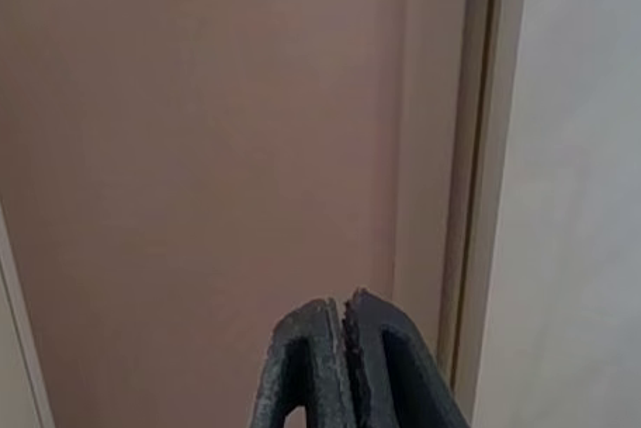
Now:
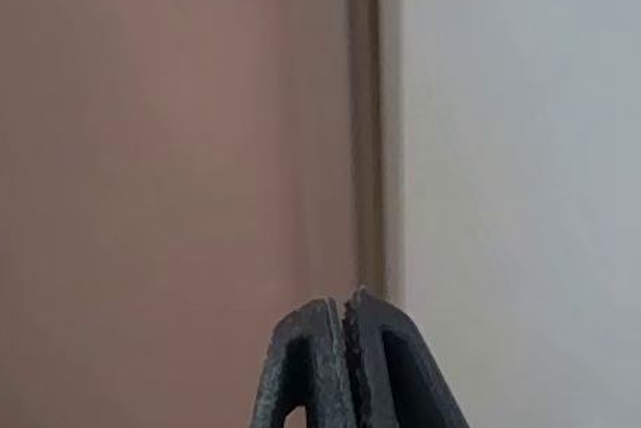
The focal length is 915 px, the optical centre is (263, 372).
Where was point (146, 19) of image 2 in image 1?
out of view
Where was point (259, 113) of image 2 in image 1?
out of view
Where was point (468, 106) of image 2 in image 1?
out of view
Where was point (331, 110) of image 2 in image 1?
out of view
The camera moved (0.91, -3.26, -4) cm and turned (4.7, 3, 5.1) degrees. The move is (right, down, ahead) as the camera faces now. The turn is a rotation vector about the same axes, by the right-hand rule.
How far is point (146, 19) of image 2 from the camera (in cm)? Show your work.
Match in image 1: out of view, so can't triangulate
Depth by eye ≈ 55.1 cm
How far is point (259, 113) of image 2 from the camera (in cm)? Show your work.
Match in image 1: out of view, so can't triangulate
Depth by eye ≈ 58.9 cm
